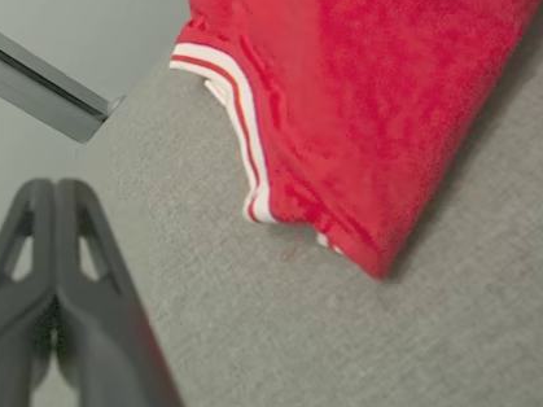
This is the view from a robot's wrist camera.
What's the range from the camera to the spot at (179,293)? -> 28.0 cm
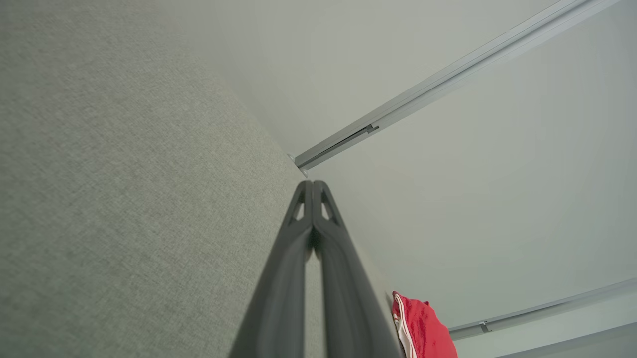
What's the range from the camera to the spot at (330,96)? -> 68.5 cm
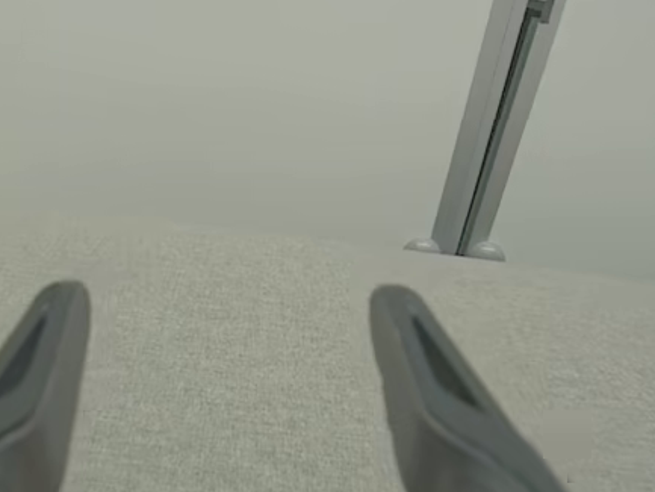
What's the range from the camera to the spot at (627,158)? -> 79.7 cm
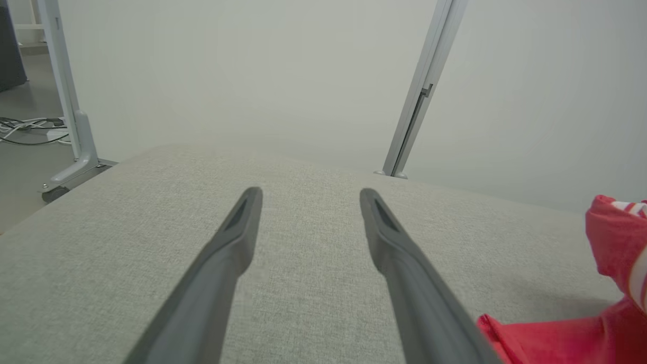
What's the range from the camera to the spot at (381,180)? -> 46.4 cm
